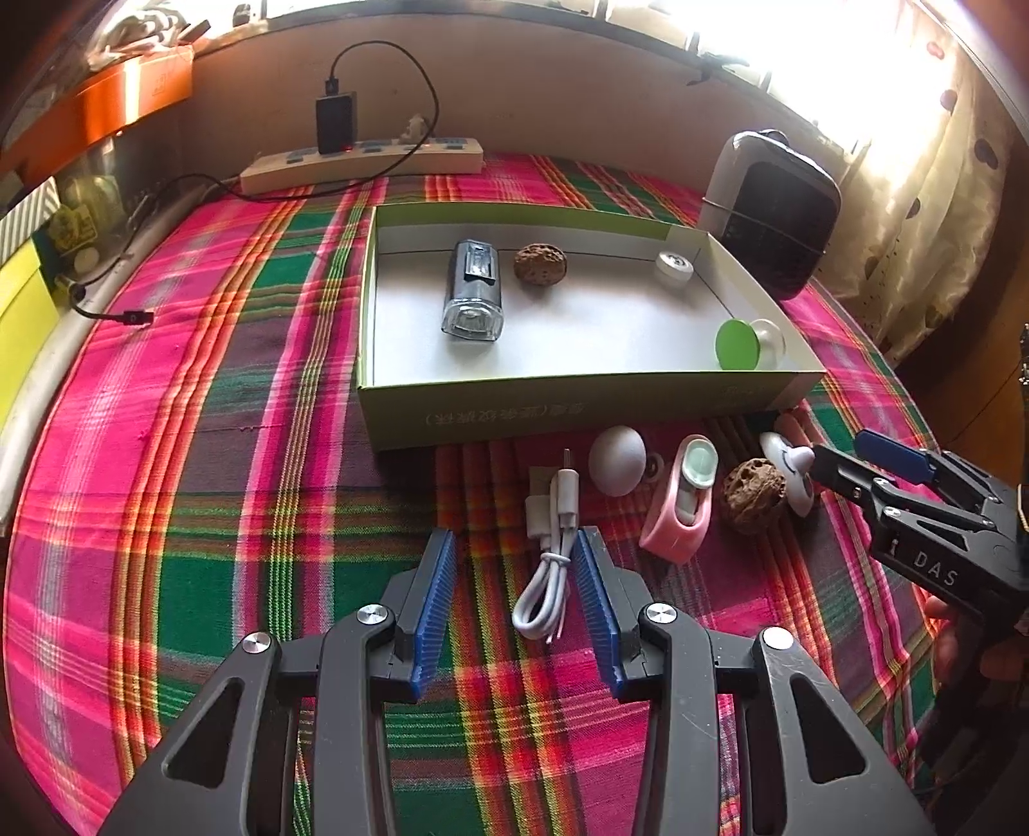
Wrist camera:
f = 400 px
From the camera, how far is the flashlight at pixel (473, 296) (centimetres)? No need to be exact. 17 centimetres
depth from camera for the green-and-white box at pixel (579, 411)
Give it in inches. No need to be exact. 6 inches
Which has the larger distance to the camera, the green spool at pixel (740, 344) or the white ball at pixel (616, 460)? The green spool
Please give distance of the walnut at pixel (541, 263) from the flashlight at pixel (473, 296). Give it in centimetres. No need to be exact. 5 centimetres
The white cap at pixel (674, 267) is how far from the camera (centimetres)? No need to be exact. 23 centimetres
